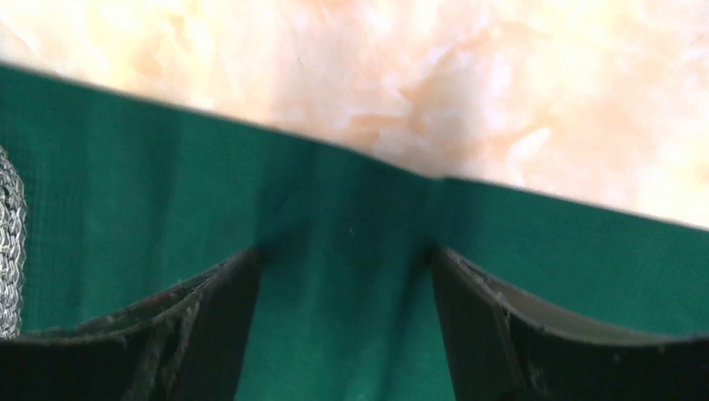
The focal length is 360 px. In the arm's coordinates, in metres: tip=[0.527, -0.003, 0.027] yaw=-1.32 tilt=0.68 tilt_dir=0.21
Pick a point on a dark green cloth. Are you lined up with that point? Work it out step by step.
Dark green cloth: pixel (165, 187)
Where the gripper would land if lowered vertically: (345, 250)
Gap right in the image ≈ -0.072 m
Gap up in the image ≈ 0.027 m
Image right, in the arm's axes = (cos(yaw), sin(yaw)) = (cos(-1.32), sin(-1.32)) = (0.248, -0.969)
Image up, in the arm's axes = (-sin(yaw), cos(yaw)) = (0.969, 0.248)
Move = gap right × image right + gap up × image up = -0.072 × (0.248, -0.969) + 0.027 × (0.969, 0.248) = (0.008, 0.076) m
New position = tip + move = (0.527, -0.003) + (0.008, 0.076) = (0.535, 0.073) m
Distance to move = √(0.008² + 0.076²) = 0.076 m
Lined up (within 0.02 m)? 0.076 ≥ 0.02, so no
